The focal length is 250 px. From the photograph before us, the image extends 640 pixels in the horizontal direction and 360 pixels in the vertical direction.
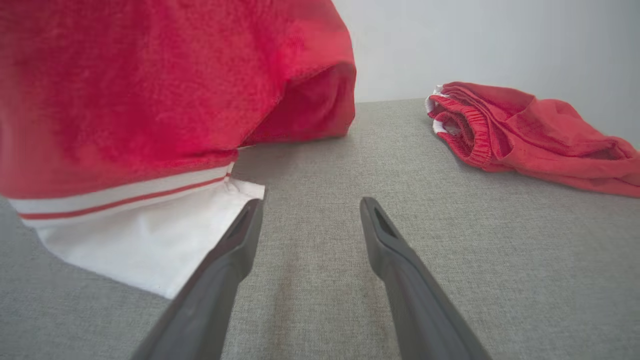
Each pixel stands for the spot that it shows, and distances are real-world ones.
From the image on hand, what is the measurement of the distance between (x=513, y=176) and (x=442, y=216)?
8.5 cm

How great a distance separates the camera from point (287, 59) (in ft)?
0.561

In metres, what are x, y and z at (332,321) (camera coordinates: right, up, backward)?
(0.007, -0.068, -0.133)

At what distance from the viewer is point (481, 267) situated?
14.7 centimetres

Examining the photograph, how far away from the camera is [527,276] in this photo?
0.140 metres

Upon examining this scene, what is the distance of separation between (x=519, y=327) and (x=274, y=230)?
0.157 m

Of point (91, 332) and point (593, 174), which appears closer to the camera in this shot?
point (91, 332)

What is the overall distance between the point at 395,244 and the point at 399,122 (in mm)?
249

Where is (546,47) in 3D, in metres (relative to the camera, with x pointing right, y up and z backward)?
(0.432, 0.287, -0.441)

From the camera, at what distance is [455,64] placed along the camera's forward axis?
473 millimetres

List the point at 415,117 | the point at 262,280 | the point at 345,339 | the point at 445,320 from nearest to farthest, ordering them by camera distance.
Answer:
1. the point at 445,320
2. the point at 345,339
3. the point at 262,280
4. the point at 415,117

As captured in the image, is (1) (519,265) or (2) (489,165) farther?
(2) (489,165)

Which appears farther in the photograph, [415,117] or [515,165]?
[415,117]

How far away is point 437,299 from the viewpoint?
2.48 inches

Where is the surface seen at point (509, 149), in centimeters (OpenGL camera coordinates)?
(14.5, 3.7, -18.4)

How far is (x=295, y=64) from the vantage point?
17.2cm

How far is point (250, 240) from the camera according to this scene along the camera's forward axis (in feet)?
0.289

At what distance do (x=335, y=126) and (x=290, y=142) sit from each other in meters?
0.054

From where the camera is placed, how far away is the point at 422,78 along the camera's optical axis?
49.4 centimetres

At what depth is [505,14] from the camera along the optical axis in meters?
0.417

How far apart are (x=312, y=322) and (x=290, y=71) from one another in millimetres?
165

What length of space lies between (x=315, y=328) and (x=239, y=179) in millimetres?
151

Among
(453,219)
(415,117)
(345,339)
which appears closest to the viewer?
(345,339)
